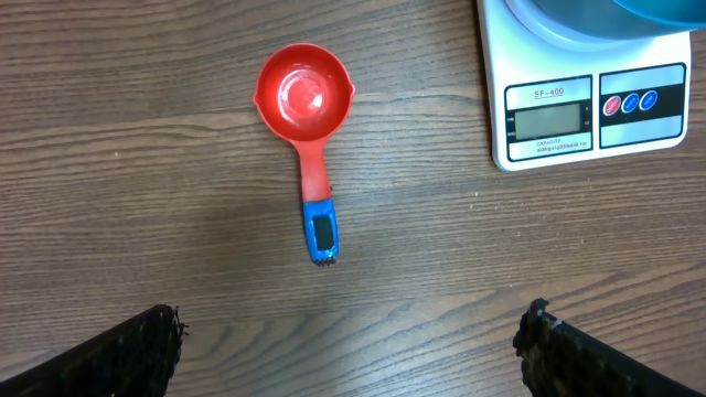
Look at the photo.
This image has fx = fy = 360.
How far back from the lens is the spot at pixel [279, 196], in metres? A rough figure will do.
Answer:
Around 0.27 m.
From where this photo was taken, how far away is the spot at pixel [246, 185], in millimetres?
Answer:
Close to 269 mm.
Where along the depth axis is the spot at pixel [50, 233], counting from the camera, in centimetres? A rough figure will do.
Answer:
Somewhere near 26 cm.
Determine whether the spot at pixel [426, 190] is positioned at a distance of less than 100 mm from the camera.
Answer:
No.
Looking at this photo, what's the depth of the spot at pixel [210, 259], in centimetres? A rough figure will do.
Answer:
Depth: 27 cm.
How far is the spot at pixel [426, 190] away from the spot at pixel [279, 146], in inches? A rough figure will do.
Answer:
Best guess: 5 in.
